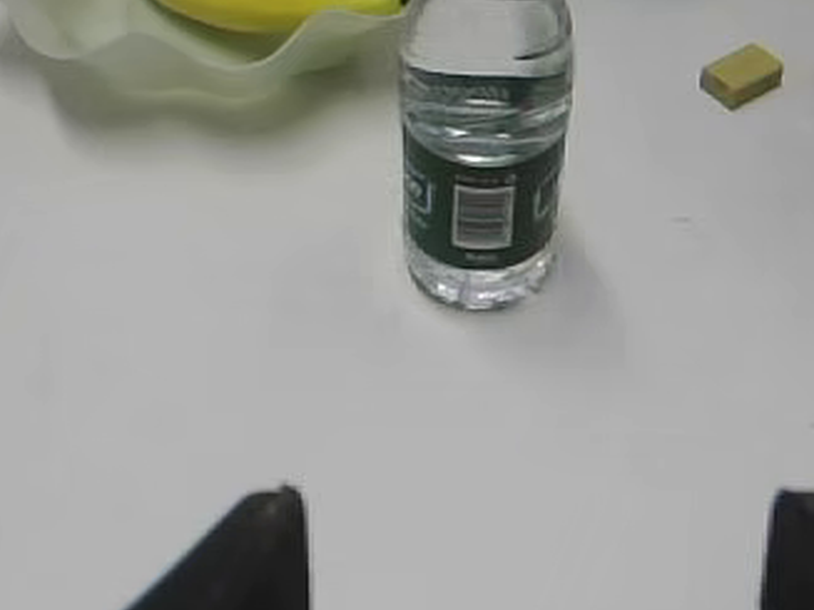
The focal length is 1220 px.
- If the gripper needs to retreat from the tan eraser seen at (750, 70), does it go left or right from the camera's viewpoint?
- left
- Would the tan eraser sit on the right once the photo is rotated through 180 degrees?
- no
